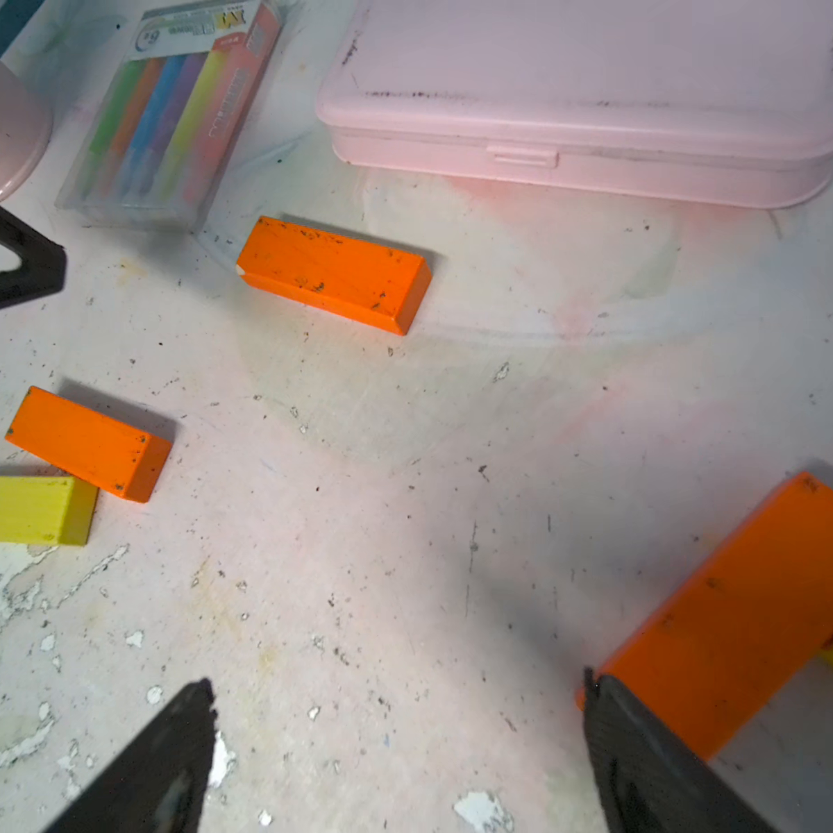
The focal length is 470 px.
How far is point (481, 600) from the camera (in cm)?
16.1
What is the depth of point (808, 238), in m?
0.16
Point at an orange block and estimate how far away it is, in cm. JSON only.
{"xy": [364, 282], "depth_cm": 19.7}
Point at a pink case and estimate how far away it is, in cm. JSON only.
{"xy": [679, 99], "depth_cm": 15.3}
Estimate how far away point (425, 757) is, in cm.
15.2
